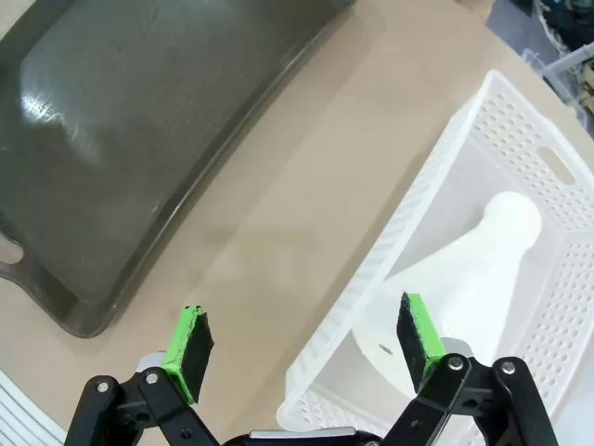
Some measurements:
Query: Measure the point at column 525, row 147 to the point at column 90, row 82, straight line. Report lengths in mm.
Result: Roughly 389mm
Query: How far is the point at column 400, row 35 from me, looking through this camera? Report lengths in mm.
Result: Roughly 281mm
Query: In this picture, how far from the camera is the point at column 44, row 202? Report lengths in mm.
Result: Roughly 224mm
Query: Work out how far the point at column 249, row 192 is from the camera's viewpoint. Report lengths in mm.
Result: Roughly 251mm
